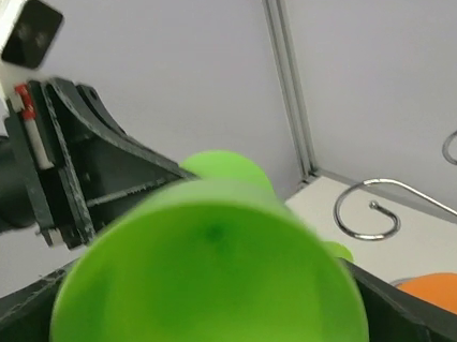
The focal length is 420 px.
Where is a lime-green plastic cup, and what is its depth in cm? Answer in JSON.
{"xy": [209, 336], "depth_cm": 13.5}
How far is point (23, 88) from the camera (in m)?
0.23
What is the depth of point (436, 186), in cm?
72.6
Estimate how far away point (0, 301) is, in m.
0.10
